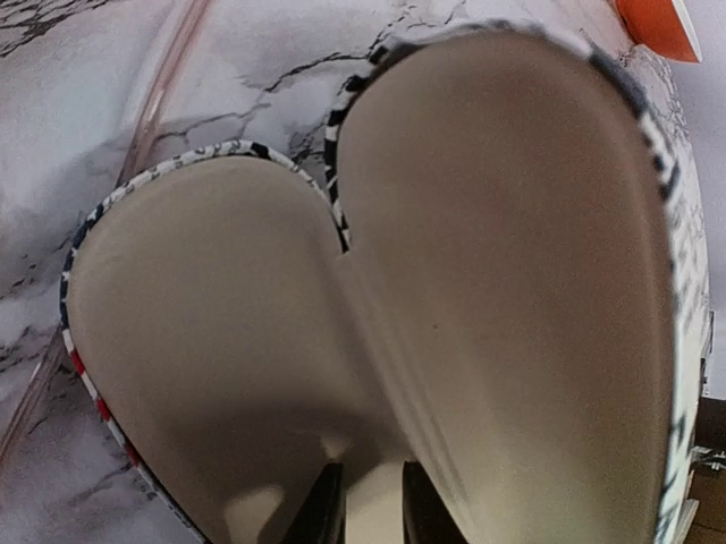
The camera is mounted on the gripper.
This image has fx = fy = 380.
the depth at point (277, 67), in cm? 8.7 centimetres
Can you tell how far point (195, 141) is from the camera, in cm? 7.7 centimetres
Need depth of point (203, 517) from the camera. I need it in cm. 7.4 centimetres
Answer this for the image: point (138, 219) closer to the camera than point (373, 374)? yes
